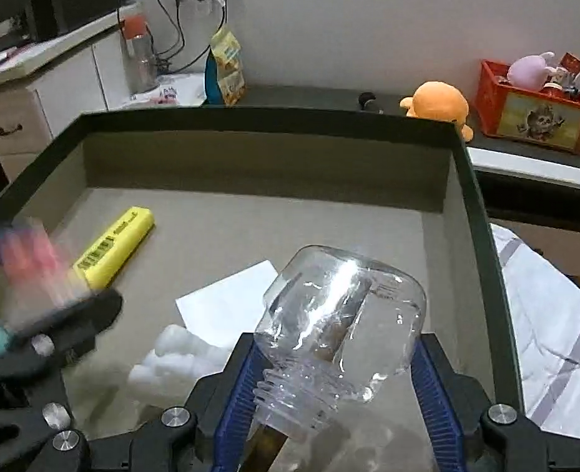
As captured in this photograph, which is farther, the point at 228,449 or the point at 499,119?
the point at 499,119

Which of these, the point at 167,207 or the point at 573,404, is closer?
the point at 573,404

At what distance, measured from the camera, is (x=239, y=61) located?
1068mm

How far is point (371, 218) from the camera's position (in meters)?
0.234

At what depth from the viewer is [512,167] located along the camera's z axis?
2.605ft

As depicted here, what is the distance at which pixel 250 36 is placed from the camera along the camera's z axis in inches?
42.16

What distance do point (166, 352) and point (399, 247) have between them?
144 millimetres

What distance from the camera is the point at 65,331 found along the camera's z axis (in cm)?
10.9

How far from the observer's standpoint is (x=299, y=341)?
107 millimetres

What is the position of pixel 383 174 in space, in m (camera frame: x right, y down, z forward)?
(0.059, -0.040, 0.238)

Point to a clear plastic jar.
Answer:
[343, 319]

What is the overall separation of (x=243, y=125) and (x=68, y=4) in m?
0.992

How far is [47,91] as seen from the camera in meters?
0.777

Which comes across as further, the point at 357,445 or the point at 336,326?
the point at 357,445

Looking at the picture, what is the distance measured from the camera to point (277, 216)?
239 millimetres

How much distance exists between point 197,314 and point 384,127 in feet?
0.505

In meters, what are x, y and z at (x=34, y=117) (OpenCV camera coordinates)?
(-0.649, -0.295, 0.775)

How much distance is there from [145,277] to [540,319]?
0.219 m
